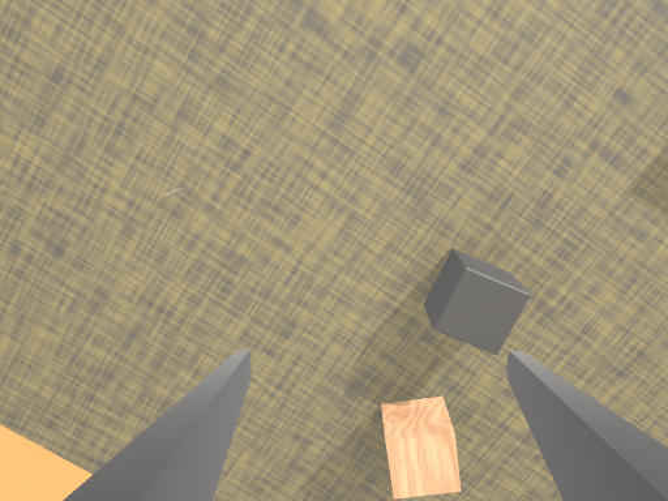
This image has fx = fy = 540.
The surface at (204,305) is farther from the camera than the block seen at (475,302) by 36 millimetres.
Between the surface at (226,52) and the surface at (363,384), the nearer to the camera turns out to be the surface at (226,52).
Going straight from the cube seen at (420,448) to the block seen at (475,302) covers 73 millimetres.
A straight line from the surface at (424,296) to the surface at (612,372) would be 102 millimetres long.
